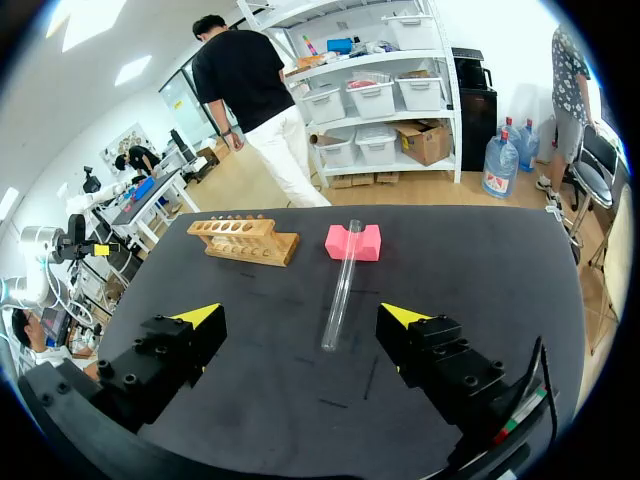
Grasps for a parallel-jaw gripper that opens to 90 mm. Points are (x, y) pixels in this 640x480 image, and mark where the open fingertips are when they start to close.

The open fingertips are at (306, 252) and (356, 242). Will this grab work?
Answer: No

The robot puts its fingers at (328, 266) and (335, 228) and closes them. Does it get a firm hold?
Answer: Yes

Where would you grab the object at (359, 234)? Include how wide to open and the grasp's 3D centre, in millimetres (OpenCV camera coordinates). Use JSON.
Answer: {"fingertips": [[339, 266], [359, 267]], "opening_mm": 31, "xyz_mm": [64, 52, 316]}

